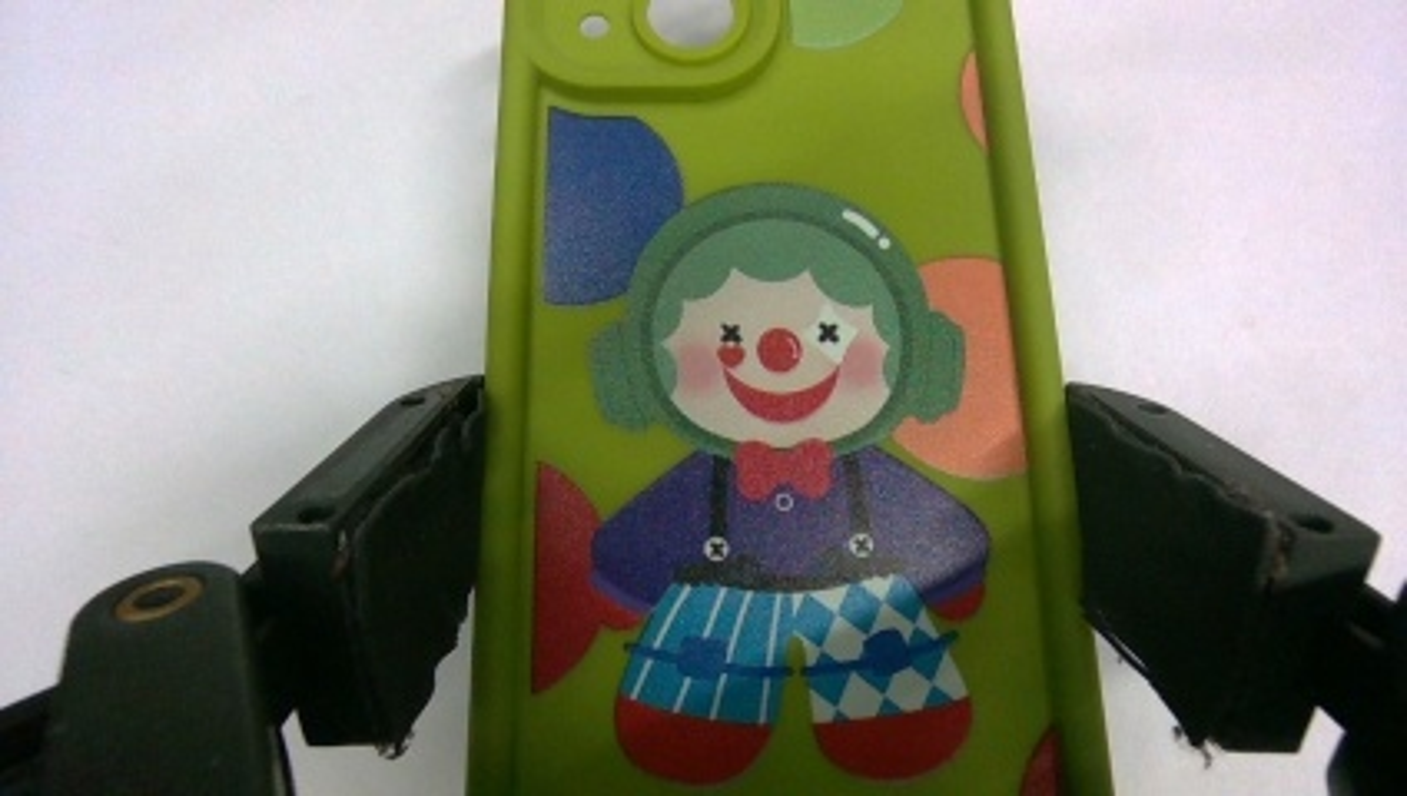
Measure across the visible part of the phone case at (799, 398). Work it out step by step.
True size: about 6.7 cm
Edges: (489, 398), (1060, 398)
Size in the image = 1060 - 489 = 571 px
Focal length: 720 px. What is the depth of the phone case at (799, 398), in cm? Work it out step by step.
Distance from the camera = focal length * true size / size in the image = 720 * 6.7 / 571 = 8.4 cm
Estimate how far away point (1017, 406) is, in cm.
8.5
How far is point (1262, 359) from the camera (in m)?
0.12
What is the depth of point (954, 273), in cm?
8.8
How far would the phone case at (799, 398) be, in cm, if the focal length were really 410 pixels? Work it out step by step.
Distance from the camera = focal length * true size / size in the image = 410 * 6.7 / 571 = 4.8 cm
